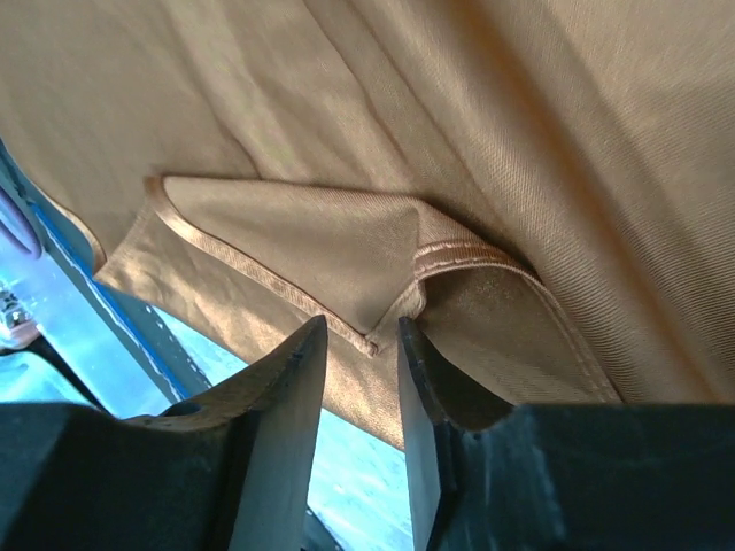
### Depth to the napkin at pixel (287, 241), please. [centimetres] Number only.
17.0

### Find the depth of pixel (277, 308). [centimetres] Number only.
20.6

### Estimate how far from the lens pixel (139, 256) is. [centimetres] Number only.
25.6

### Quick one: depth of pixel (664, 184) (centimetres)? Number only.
8.5

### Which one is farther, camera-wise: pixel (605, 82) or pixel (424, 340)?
pixel (424, 340)

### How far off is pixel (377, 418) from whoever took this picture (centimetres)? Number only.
19.8

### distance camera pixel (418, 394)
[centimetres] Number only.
8.6

